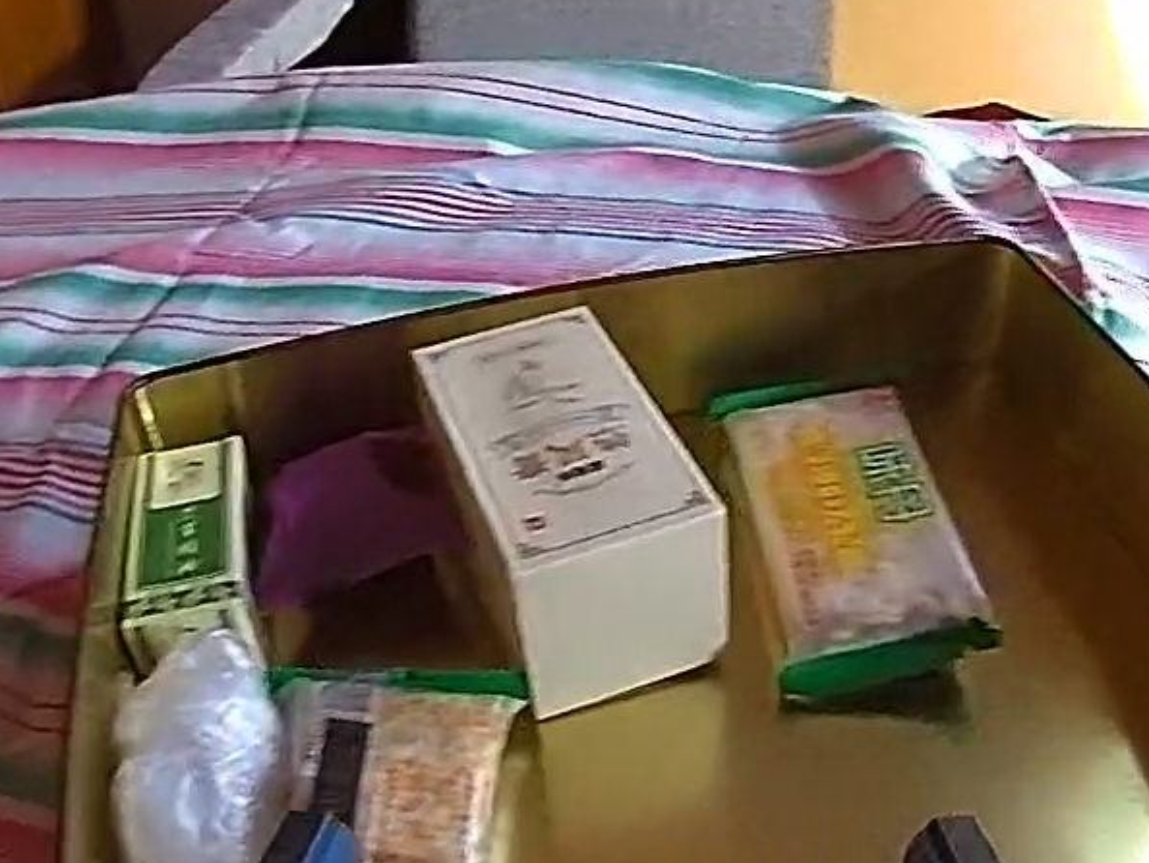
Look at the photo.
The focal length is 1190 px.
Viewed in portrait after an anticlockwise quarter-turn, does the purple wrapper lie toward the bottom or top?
bottom
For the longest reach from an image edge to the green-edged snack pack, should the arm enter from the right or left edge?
left
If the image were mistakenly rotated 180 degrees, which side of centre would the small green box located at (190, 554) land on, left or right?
right
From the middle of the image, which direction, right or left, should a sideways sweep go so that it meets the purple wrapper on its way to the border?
left
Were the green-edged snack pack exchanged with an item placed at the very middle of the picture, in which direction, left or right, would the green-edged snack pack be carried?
left
